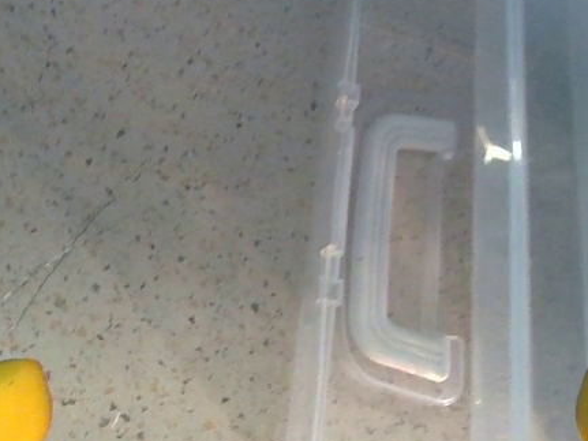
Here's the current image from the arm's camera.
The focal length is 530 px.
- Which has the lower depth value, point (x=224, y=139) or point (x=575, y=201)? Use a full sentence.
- When point (x=224, y=139) and point (x=575, y=201) are compared by distance to the camera, the closer is point (x=224, y=139).
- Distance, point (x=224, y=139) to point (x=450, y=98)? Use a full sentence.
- distance from point (x=224, y=139) to point (x=450, y=98) is roughly 5.3 inches
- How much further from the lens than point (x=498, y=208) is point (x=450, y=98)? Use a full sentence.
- Depth-wise, point (x=450, y=98) exceeds point (x=498, y=208) by 6.3 inches.
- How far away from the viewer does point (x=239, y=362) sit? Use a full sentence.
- Point (x=239, y=362) is at a depth of 9.0 inches.
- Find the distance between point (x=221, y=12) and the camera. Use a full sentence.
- The camera is separated from point (x=221, y=12) by 10.3 inches.
